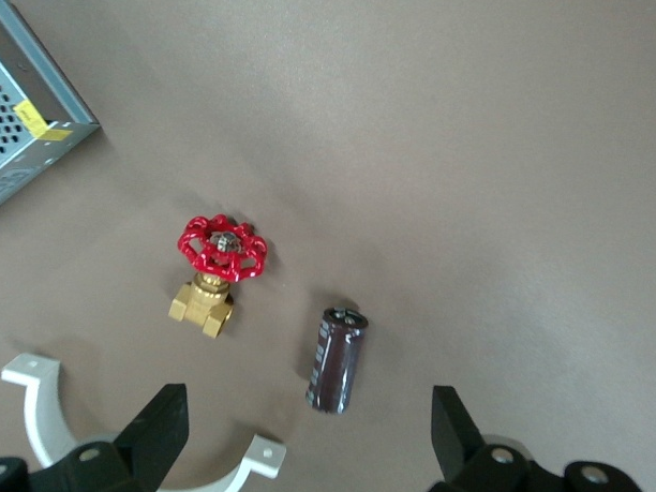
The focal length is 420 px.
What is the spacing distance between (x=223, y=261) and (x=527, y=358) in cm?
20.8

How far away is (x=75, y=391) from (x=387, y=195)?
0.881 ft

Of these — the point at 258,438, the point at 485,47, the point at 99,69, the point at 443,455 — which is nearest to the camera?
the point at 443,455

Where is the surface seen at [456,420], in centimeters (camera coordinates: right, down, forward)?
(3.8, 5.2, 12.1)

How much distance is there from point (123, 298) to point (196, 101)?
14.3 centimetres

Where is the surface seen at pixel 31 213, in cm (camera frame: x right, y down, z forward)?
(-19.9, -2.2, 28.0)

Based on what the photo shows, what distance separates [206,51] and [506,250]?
0.722 feet

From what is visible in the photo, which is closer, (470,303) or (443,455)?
(443,455)

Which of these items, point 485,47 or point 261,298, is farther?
point 261,298

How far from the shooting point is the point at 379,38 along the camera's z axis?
9.42 inches

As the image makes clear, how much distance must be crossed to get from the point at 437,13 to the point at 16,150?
0.249 m

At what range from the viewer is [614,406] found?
0.907 feet

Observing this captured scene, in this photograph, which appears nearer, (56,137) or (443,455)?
(443,455)

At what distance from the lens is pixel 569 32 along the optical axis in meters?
0.231

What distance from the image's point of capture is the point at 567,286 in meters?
0.261

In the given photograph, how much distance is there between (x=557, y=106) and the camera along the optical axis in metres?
0.239

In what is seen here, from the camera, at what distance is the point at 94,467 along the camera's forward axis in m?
0.100

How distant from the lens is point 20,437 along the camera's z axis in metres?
0.321

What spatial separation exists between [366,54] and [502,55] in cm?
7.8

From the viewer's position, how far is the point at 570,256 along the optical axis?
0.844ft

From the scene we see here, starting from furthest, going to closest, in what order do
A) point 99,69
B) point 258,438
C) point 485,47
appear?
point 258,438 > point 99,69 > point 485,47

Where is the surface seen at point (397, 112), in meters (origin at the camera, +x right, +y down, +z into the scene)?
(0.041, -0.080, 0.248)

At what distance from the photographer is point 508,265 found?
26.2 centimetres
